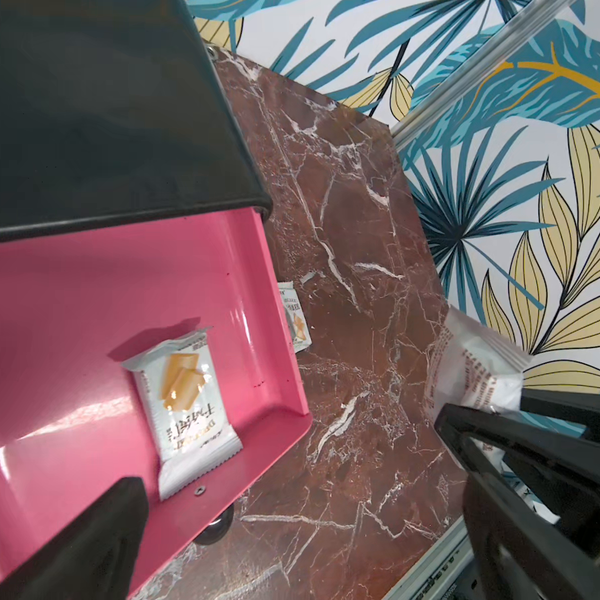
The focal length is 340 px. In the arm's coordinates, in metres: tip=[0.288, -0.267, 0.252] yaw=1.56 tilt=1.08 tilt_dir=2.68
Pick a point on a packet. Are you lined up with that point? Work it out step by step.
Packet: at (193, 434)
Spot straight below the gripper: (154, 480)
Gap right in the picture ~ 0.016 m
Gap up in the picture ~ 0.023 m
Picture right, in the arm's axes = (cos(yaw), sin(yaw)) = (cos(1.56), sin(1.56)) = (0.011, 1.000)
Picture up, in the arm's axes = (-sin(yaw), cos(yaw)) = (-1.000, 0.011)
Move = gap right * picture right + gap up * picture up = 0.016 * (0.011, 1.000) + 0.023 * (-1.000, 0.011) = (-0.023, 0.016) m
Target = tip + move = (0.288, -0.267) + (-0.023, 0.016) = (0.265, -0.251) m
Distance to move = sqrt((-0.023)**2 + 0.016**2) = 0.028 m
Lined up (within 0.02 m)? 0.028 >= 0.02, so no
